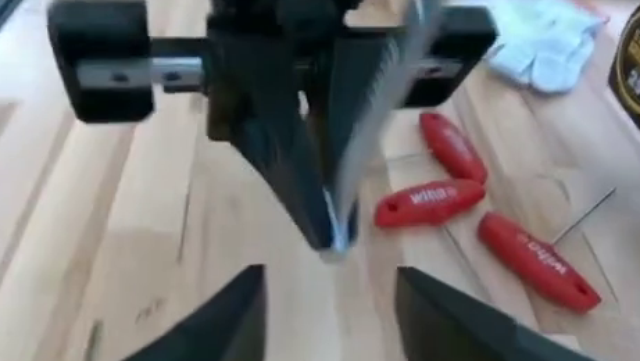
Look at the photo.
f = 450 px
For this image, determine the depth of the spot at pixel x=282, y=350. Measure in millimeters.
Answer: The range from the camera to the spot at pixel x=282, y=350 is 221 mm.
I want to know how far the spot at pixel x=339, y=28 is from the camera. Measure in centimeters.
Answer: Looking through the camera, the spot at pixel x=339, y=28 is about 18.6 cm away.
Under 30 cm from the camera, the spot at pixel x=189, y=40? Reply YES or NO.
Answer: YES
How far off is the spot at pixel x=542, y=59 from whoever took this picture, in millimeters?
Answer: The spot at pixel x=542, y=59 is at a depth of 440 mm.
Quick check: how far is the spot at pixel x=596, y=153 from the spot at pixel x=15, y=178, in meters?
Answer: The distance from the spot at pixel x=596, y=153 to the spot at pixel x=15, y=178 is 0.423 m.
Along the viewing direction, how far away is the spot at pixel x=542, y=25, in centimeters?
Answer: Relative to the camera, the spot at pixel x=542, y=25 sits at a depth of 47.8 cm.
